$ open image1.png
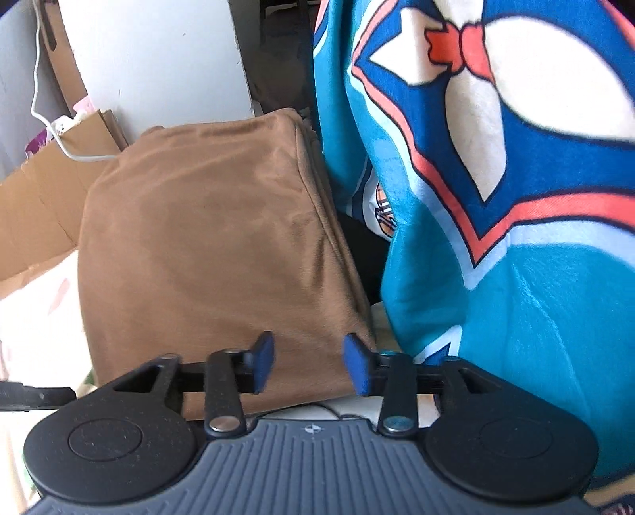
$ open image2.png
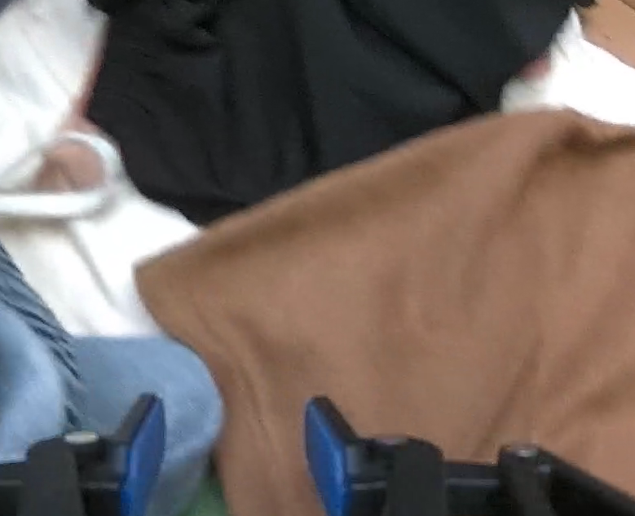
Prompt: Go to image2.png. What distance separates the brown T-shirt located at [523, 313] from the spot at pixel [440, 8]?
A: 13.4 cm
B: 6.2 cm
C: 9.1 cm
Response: A: 13.4 cm

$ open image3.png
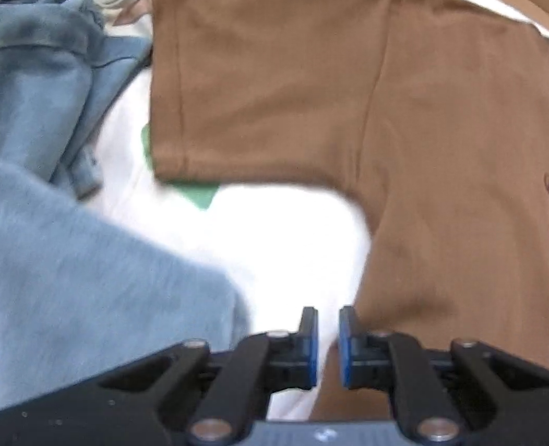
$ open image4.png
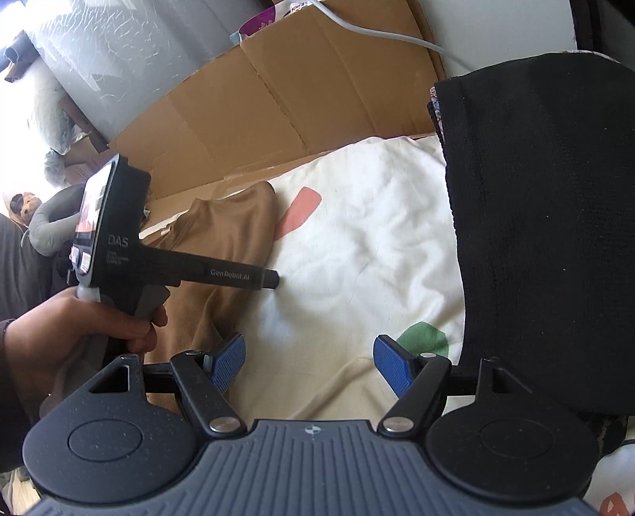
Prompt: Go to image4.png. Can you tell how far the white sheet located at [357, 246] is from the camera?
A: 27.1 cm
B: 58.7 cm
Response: A: 27.1 cm

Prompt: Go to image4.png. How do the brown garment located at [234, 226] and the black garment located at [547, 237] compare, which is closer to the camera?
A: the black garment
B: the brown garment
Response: A: the black garment

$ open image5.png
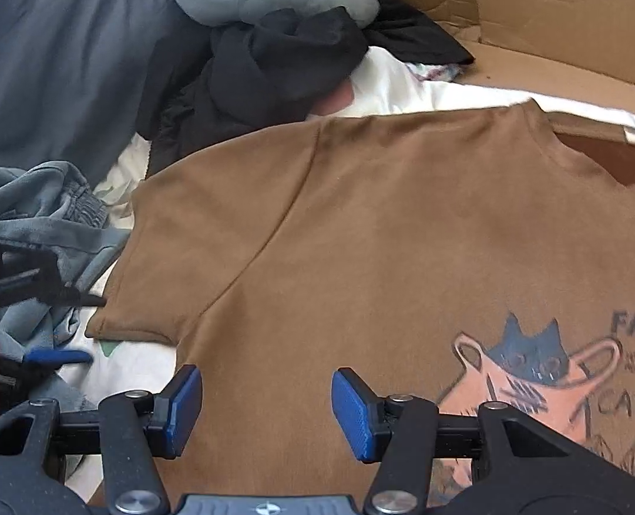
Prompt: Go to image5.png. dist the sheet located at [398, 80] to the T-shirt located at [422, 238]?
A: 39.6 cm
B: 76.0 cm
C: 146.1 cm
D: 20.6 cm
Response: D: 20.6 cm

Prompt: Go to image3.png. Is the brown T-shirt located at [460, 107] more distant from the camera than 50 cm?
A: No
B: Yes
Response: A: No

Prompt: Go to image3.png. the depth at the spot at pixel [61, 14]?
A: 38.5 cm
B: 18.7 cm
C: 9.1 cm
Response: B: 18.7 cm

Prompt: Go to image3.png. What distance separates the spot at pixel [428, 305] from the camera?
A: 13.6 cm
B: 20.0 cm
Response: B: 20.0 cm

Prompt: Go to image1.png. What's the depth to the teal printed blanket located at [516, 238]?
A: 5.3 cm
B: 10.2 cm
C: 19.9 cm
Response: B: 10.2 cm

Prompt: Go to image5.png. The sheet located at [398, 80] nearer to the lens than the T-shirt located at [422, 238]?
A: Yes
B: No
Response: B: No

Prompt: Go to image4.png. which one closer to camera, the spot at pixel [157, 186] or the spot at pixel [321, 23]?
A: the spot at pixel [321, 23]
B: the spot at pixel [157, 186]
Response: A: the spot at pixel [321, 23]

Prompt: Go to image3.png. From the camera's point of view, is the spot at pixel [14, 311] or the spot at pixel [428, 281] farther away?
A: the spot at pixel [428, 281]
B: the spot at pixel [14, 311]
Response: A: the spot at pixel [428, 281]

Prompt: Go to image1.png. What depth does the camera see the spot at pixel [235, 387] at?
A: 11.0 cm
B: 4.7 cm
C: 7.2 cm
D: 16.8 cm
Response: C: 7.2 cm

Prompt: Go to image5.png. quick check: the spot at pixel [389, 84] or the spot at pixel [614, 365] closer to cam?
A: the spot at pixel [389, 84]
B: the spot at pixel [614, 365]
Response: B: the spot at pixel [614, 365]

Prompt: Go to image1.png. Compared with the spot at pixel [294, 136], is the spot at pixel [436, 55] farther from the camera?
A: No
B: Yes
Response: A: No

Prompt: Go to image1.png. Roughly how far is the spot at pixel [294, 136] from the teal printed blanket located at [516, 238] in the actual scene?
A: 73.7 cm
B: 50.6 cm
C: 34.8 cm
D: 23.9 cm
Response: D: 23.9 cm

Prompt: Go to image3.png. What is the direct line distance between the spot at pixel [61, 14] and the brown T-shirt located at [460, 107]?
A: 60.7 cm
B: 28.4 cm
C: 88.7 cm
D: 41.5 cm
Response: B: 28.4 cm

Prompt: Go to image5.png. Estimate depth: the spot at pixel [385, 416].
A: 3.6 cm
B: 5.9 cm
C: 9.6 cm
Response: C: 9.6 cm

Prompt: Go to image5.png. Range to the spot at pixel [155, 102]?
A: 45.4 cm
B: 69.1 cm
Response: A: 45.4 cm

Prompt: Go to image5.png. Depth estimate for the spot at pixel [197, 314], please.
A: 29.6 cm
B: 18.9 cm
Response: A: 29.6 cm

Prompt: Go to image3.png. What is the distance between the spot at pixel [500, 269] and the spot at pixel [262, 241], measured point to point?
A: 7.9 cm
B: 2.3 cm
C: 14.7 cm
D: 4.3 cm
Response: C: 14.7 cm

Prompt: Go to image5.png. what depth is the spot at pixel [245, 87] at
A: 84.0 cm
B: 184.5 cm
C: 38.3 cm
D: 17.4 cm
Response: C: 38.3 cm

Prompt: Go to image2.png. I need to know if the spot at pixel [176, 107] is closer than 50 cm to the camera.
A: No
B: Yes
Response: B: Yes

